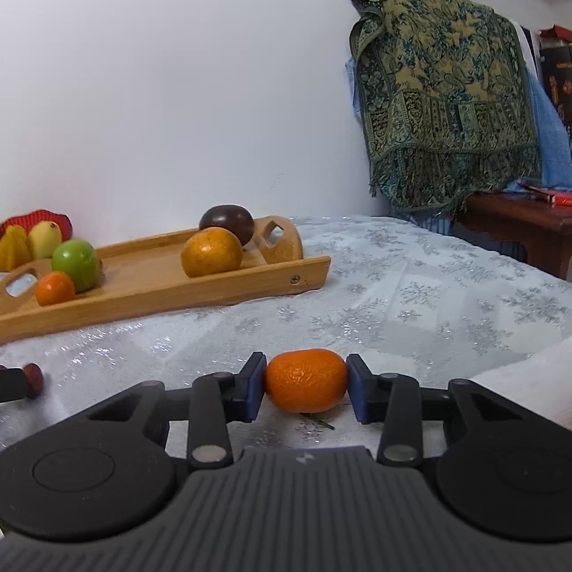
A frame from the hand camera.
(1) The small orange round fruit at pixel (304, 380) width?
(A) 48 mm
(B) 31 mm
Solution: B
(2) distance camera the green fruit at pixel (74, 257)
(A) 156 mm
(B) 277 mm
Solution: B
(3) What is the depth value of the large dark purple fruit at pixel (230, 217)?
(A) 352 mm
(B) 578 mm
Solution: A
